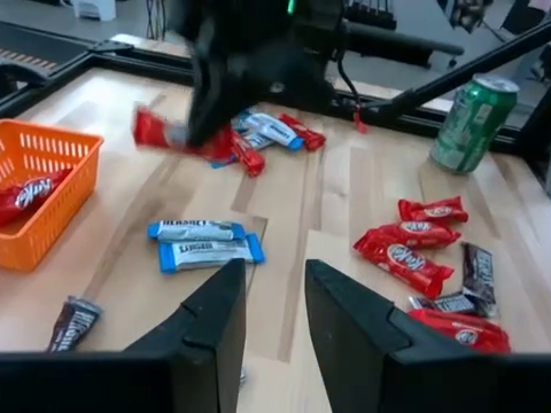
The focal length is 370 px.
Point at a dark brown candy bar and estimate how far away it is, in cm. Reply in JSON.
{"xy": [478, 286], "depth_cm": 35.3}
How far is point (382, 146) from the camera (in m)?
0.557
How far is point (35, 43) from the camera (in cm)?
306.7
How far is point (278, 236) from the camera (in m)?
0.385
